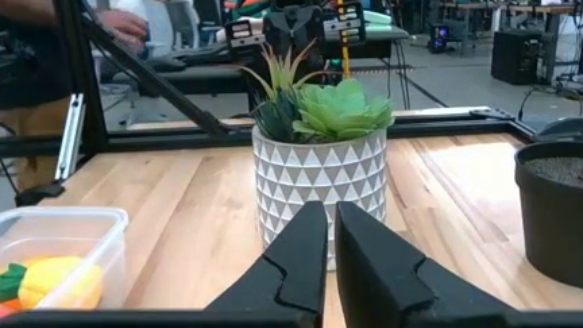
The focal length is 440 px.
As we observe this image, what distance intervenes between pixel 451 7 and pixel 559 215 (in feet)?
16.424

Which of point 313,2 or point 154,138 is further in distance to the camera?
point 154,138

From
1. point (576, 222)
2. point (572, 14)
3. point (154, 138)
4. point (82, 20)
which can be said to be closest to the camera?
point (576, 222)

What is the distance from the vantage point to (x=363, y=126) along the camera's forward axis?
1.239 feet

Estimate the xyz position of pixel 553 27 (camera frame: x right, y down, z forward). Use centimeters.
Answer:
(246.3, -127.8, 399.4)

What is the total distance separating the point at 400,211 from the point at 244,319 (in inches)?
19.66

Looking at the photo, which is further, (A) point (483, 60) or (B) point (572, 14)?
(A) point (483, 60)

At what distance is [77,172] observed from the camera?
0.696m

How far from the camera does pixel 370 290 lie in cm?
7.4

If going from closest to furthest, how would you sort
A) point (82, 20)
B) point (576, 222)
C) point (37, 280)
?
1. point (37, 280)
2. point (576, 222)
3. point (82, 20)

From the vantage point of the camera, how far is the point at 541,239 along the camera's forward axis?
1.260 ft

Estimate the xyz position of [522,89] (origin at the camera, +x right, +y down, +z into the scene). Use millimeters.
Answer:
(2065, -663, 3837)

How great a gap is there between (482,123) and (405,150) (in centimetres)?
18.2

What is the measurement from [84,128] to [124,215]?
0.468m

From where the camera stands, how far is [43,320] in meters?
0.035

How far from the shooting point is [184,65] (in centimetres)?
123.1

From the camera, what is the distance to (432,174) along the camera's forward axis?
2.020ft

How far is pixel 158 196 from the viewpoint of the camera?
590mm

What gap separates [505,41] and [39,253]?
181.76 inches

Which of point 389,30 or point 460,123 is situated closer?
point 460,123

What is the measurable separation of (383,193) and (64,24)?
0.579m

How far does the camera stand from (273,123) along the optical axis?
396 mm

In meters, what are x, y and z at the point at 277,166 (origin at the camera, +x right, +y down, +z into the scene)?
(-0.013, 0.002, 0.388)
